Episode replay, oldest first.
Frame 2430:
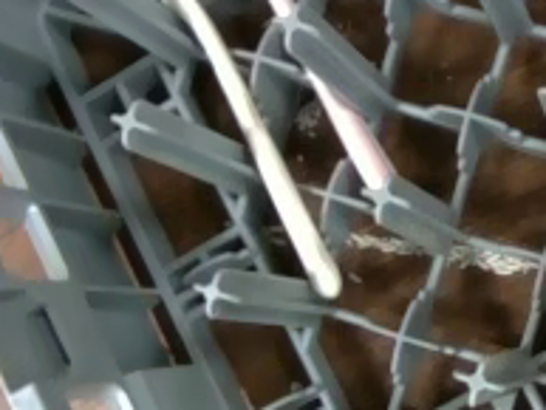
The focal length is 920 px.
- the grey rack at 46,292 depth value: 29.1 cm.
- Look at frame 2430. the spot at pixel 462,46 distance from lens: 32.4 cm.
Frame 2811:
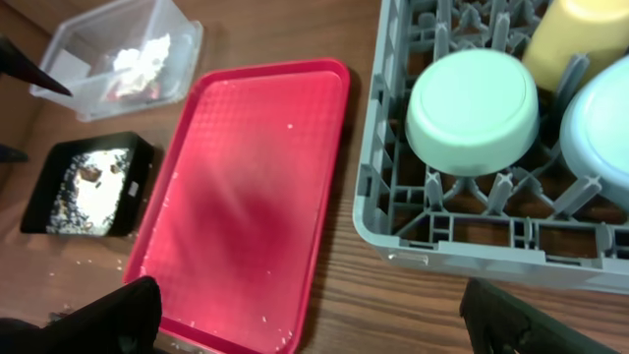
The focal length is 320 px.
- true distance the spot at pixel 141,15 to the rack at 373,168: 60.7 cm.
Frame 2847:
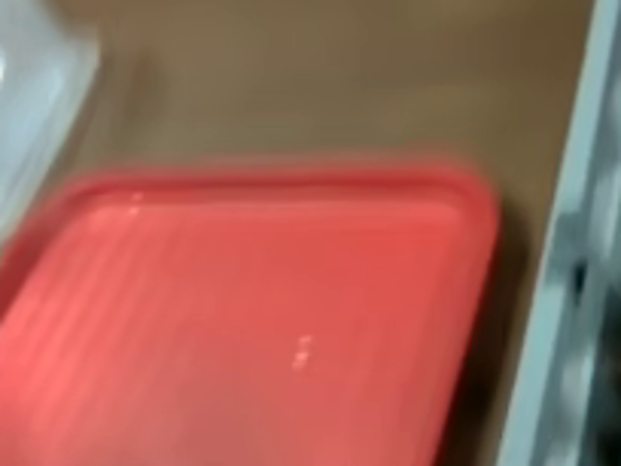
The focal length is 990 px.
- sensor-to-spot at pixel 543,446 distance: 27.6 cm.
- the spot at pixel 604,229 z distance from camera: 33.6 cm.
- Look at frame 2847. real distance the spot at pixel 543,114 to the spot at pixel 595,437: 21.3 cm.
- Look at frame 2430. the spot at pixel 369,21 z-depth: 33.8 cm.
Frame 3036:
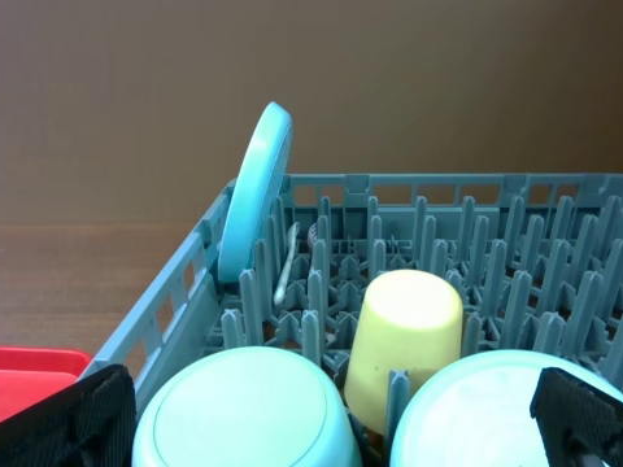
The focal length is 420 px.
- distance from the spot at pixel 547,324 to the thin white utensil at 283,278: 23.5 cm.
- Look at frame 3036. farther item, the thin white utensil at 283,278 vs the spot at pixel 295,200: The spot at pixel 295,200.
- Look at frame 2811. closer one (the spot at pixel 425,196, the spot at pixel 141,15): The spot at pixel 425,196.
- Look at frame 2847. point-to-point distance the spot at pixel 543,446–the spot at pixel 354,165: 25.0 cm.
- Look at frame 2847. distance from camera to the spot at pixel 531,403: 27.5 cm.
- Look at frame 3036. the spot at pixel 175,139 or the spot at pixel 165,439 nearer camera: The spot at pixel 165,439.
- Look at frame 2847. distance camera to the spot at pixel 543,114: 49.0 cm.
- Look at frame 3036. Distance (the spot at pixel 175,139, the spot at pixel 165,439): 48.9 cm.
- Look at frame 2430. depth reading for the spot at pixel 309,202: 31.8 cm.
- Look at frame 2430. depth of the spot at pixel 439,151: 32.3 cm.
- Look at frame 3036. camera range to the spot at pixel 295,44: 54.5 cm.
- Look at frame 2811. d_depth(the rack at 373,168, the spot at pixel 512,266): 5.9 cm.
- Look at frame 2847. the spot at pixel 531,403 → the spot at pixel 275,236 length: 25.6 cm.
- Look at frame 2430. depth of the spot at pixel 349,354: 32.5 cm.
